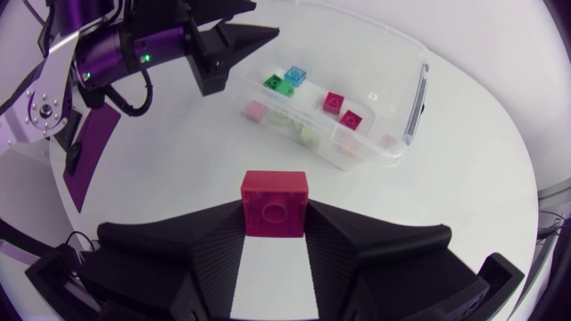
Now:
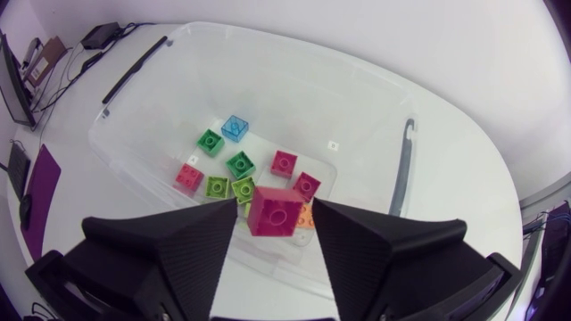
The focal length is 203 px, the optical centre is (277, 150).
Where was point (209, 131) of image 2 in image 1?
[274, 76]
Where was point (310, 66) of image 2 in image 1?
[356, 27]
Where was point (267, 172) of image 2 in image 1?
[320, 109]
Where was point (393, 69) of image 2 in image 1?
[426, 46]
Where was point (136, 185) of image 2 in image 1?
[239, 83]
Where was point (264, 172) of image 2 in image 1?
[318, 109]
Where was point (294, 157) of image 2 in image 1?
[342, 98]
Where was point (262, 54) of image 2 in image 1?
[322, 18]
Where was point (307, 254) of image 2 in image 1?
[348, 178]
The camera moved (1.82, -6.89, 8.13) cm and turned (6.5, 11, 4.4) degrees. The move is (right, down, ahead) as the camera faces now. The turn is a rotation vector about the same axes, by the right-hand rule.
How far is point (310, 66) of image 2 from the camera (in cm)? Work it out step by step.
Match in image 1: (356, 27)
Lens distortion: too large to triangulate
Depth ≈ 19.0 cm
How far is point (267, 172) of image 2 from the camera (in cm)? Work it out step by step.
Match in image 1: (320, 109)
Lens distortion: small
Without the rotation = (320, 109) rotated by (-6.5, -11, -4.4) degrees = (278, 132)
Shift in y = 132 − 172 = -40 px
Pixels from centre = 132 − 150 = -18 px
Depth = (focal length × move down − pixels from centre × move ahead) / shift = (203 × (-6.89) − (-18) × 8.13) / (-40) = (-1398.67 − (-146.34)) / (-40) = -1252.33 / (-40) = 31.3 cm
